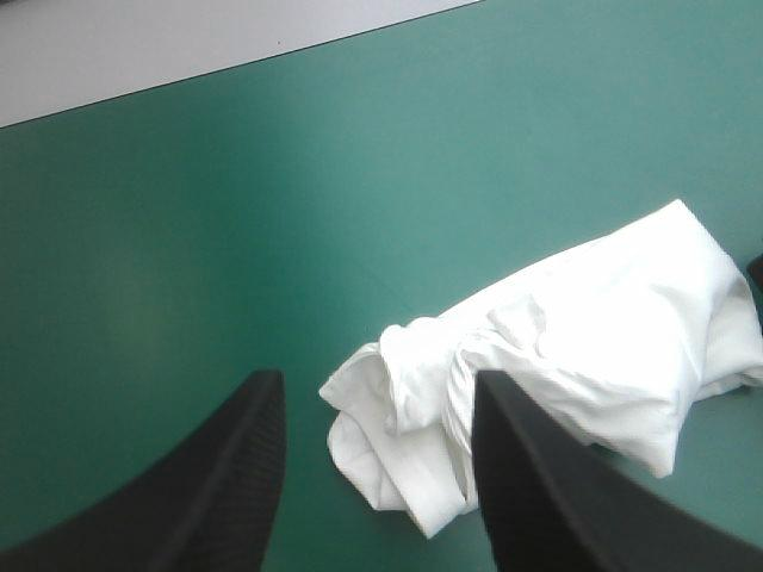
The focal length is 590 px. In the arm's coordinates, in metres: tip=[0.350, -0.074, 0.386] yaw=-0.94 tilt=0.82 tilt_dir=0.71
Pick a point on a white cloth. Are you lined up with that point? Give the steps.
White cloth: at (618, 375)
Where the gripper would land if lowered straight down: (419, 497)
Error right in the picture ≈ 0.109 m
Error up in the picture ≈ 0.054 m
Picture right, in the arm's axes = (cos(yaw), sin(yaw)) = (cos(-0.94), sin(-0.94)) = (0.590, -0.808)
Picture up, in the arm's axes = (-sin(yaw), cos(yaw)) = (0.808, 0.590)
Move = error right × picture right + error up × picture up = 0.109 × (0.590, -0.808) + 0.054 × (0.808, 0.590) = (0.108, -0.056) m
Goal = tip + move = (0.350, -0.074) + (0.108, -0.056) = (0.458, -0.130) m
Length of the move = √(0.108² + (-0.056)²) = 0.122 m
Lined up (within 0.02 m)? 0.122 ≥ 0.02, so no
